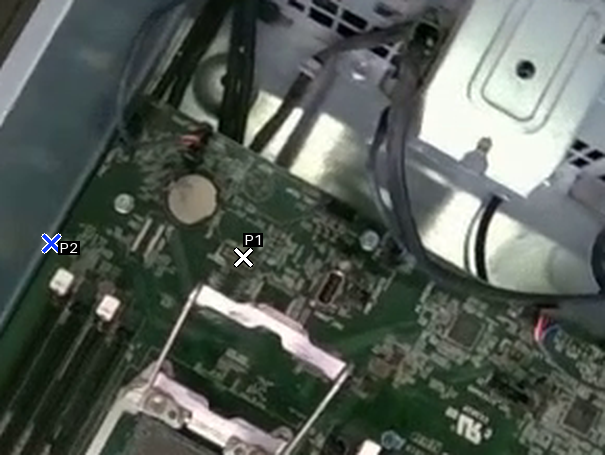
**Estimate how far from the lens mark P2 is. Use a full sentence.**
From the look of it, mark P2 is 12.8 inches from the camera.

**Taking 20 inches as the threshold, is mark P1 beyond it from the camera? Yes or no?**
no

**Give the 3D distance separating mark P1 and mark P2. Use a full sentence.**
Mark P1 and mark P2 are 3.1 inches apart.

